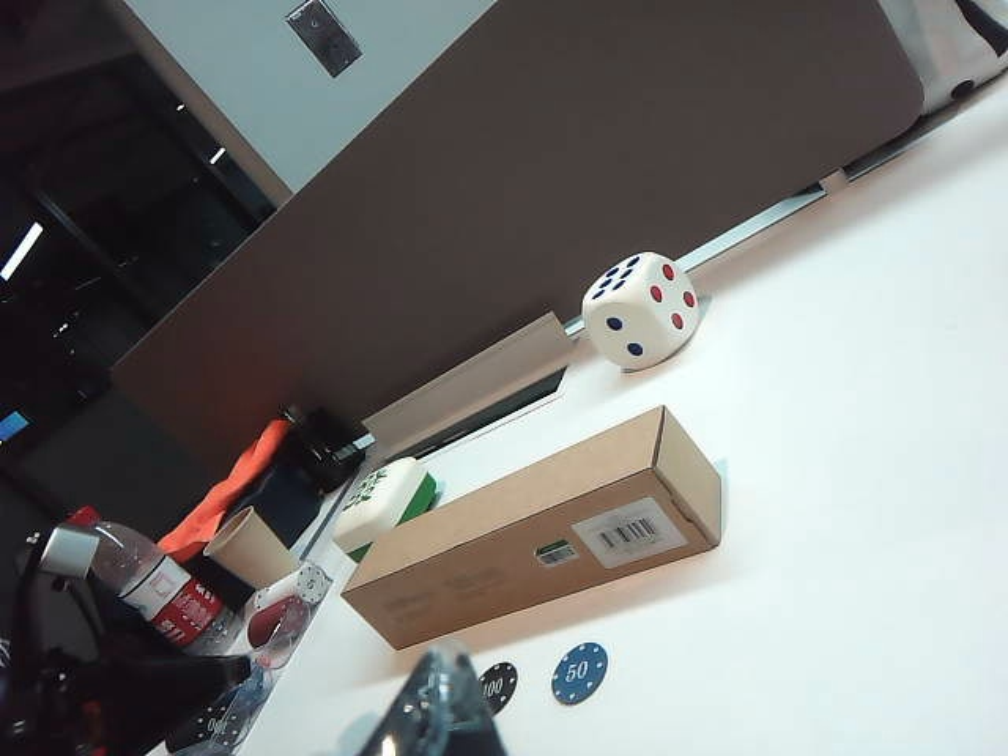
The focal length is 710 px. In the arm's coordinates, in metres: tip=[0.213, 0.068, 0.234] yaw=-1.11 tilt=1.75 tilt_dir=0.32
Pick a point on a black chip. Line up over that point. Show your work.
Black chip: pixel (500, 685)
Spot straight below the gripper: below the picture
Gap right in the picture ≈ -0.162 m
Gap up in the picture ≈ 0.286 m
Picture right, in the arm's axes = (cos(yaw), sin(yaw)) = (cos(-1.11), sin(-1.11)) = (0.445, -0.896)
Picture up, in the arm's axes = (-sin(yaw), cos(yaw)) = (0.896, 0.445)
Move = gap right × picture right + gap up × picture up = -0.162 × (0.445, -0.896) + 0.286 × (0.896, 0.445) = (0.184, 0.272) m
New position = tip + move = (0.213, 0.068) + (0.184, 0.272) = (0.397, 0.340) m
Length of the move = √(0.184² + 0.272²) = 0.328 m
Lined up before the move (within 0.02 m)? 0.328 ≥ 0.02, so no
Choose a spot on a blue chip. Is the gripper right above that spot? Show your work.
Blue chip: pixel (580, 673)
Spot straight below the gripper: below the picture
Gap right in the picture ≈ -0.103 m
Gap up in the picture ≈ 0.256 m
Picture right, in the arm's axes = (cos(yaw), sin(yaw)) = (cos(-1.11), sin(-1.11)) = (0.445, -0.896)
Picture up, in the arm's axes = (-sin(yaw), cos(yaw)) = (0.896, 0.445)
Move = gap right × picture right + gap up × picture up = -0.103 × (0.445, -0.896) + 0.256 × (0.896, 0.445) = (0.184, 0.206) m
New position = tip + move = (0.213, 0.068) + (0.184, 0.206) = (0.397, 0.274) m
Length of the move = √(0.184² + 0.206²) = 0.276 m
Lined up (within 0.02 m)? 0.276 ≥ 0.02, so no
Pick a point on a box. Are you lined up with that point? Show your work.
Box: pixel (536, 526)
Spot straight below the gripper: below the picture
Gap right in the picture ≈ -0.089 m
Gap up in the picture ≈ 0.321 m
Picture right, in the arm's axes = (cos(yaw), sin(yaw)) = (cos(-1.11), sin(-1.11)) = (0.445, -0.896)
Picture up, in the arm's axes = (-sin(yaw), cos(yaw)) = (0.896, 0.445)
Move = gap right × picture right + gap up × picture up = -0.089 × (0.445, -0.896) + 0.321 × (0.896, 0.445) = (0.248, 0.223) m
New position = tip + move = (0.213, 0.068) + (0.248, 0.223) = (0.461, 0.291) m
Length of the move = √(0.248² + 0.223²) = 0.334 m
Lined up (within 0.02 m)? 0.334 ≥ 0.02, so no
